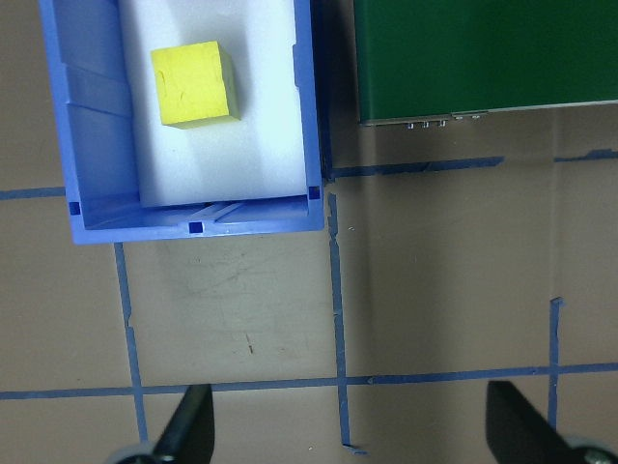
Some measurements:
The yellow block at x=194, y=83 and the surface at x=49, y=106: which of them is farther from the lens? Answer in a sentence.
It would be the surface at x=49, y=106.
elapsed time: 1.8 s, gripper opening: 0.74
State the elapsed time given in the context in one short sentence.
The elapsed time is 1.8 s.
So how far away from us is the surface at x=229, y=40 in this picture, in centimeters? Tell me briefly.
Roughly 43.3 cm.
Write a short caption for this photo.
A robot gripper's view of a taped grid on a brown surface, with a yellow block in a blue bin and a green object beside it.
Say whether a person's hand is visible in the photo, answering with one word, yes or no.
No
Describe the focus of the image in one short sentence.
The surface and the objects on it are fairly sharp, while the dark gripper fingers at the bottom edge are blurry.
